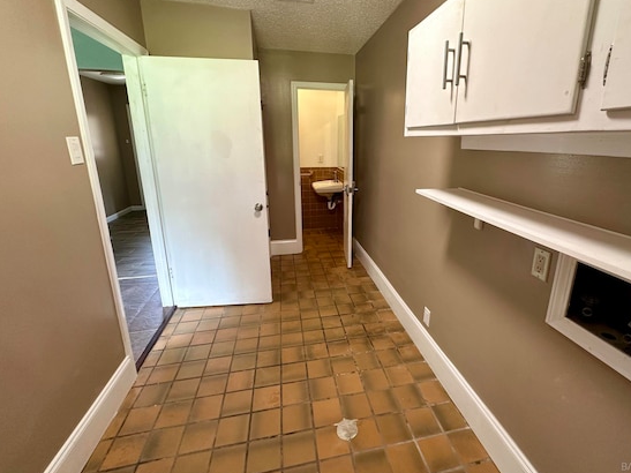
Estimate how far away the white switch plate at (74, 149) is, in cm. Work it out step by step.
Endpoints: (72, 136), (78, 165)
Physical size ~ 13.8 cm
Apparent size = sqrt((78 - 72)**2 + (165 - 136)**2) = 30 px
Focal length ~ 280 px
Distance = focal length * physical size / apparent size = 280 * 13.8 / 30 = 128.8 cm
